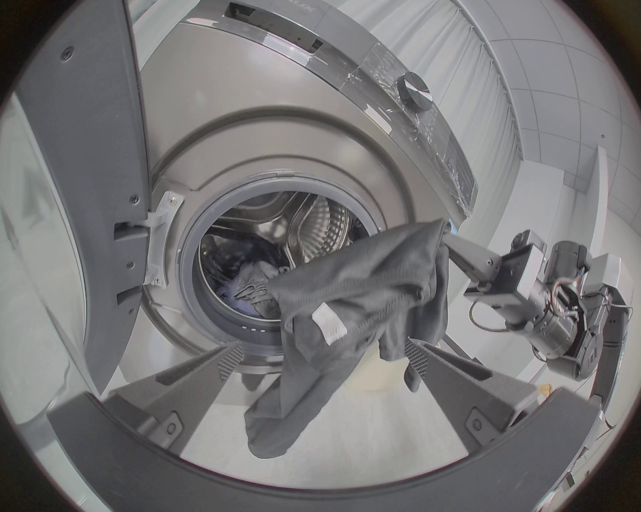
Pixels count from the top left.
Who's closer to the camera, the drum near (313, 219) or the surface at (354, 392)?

The drum near (313, 219), it seems.

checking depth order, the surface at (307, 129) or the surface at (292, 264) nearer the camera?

The surface at (307, 129) is in front.

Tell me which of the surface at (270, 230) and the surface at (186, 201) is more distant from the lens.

It's the surface at (270, 230).

